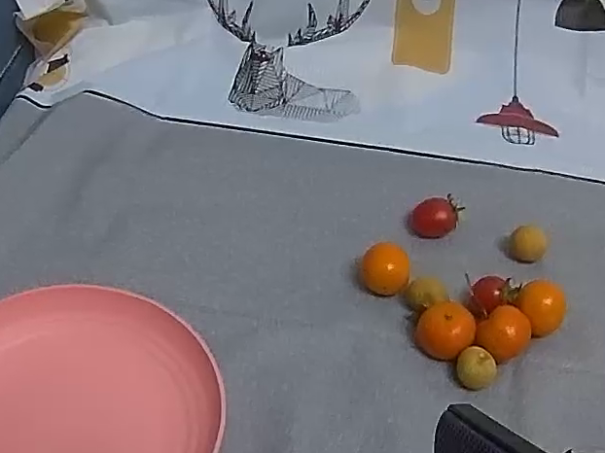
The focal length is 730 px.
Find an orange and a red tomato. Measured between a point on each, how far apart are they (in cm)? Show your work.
Orange: at (446, 328), depth ≈ 45.4 cm
Red tomato: at (436, 218), depth ≈ 53.4 cm
Offset in the image plane ≈ 7.6 cm
Depth offset = 53.4 - 45.4 = 8.0 cm
Distance = √(offset in the image plane² + depth offset²) = √(7.6² + 8.0²) = 11.0 cm
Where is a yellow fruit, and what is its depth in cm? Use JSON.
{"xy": [474, 366], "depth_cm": 43.7}
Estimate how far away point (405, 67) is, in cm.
68.9
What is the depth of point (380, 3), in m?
0.699
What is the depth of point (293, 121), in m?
0.655
